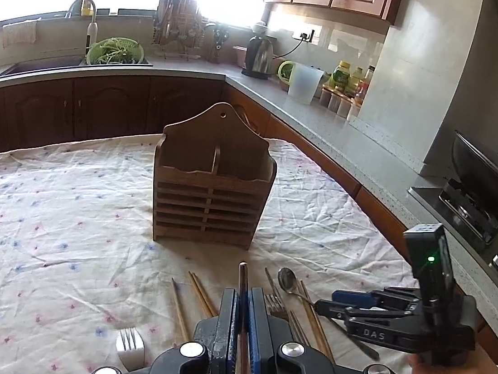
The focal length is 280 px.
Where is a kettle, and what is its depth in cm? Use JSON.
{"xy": [258, 55], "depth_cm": 127.3}
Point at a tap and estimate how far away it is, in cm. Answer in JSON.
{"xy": [90, 34], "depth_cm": 111.4}
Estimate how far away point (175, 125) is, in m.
0.35
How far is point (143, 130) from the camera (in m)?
1.25
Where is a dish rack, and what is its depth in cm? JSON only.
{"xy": [216, 169], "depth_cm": 32.4}
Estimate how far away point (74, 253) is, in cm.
32.7
